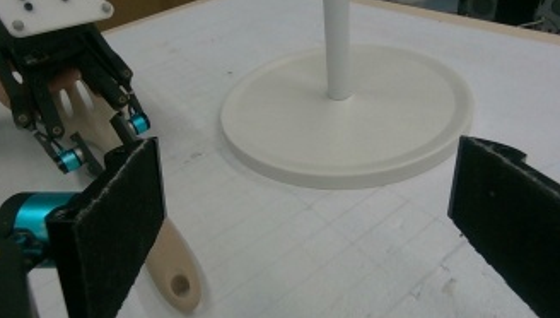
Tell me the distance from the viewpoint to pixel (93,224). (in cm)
7
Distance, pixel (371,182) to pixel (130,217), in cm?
19
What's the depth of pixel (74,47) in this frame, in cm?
26
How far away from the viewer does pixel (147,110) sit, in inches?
15
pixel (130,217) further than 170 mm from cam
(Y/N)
N
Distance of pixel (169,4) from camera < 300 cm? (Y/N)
Y
